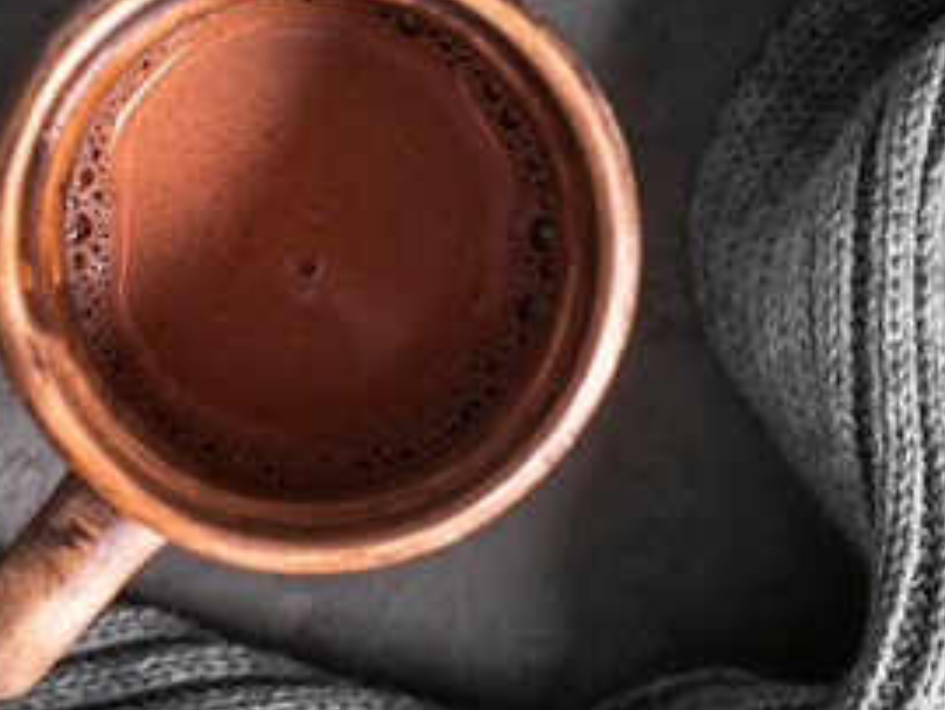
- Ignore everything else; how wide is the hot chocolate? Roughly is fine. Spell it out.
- seven centimetres
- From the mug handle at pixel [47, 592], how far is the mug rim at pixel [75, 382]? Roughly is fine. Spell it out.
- three centimetres
